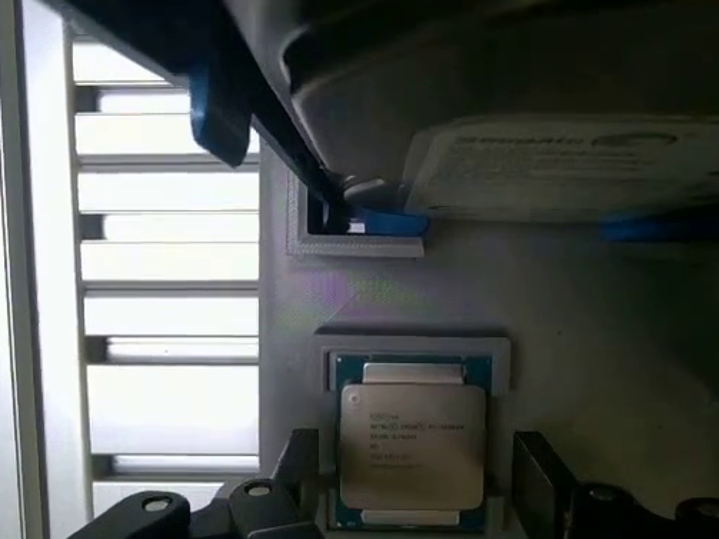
(1) How far into the scene is the point at (46, 248), counting from the camera? No need to be exact.
Solution: About 7 inches.
(2) What's the length of the vector from the point at (142, 195) to the point at (302, 415)? No need to be exact.
Solution: About 3 inches.
(3) For this image, determine the depth of the point at (592, 243). No need to be exact.
Solution: About 7 inches.
(4) Roughly how far is the point at (146, 162) from the point at (592, 243) in the actual scene? No need to be exact.
Solution: About 6 inches.
(5) What depth would a depth sensor at the camera report for the point at (146, 162)? No need to be exact.
Solution: About 7 inches.
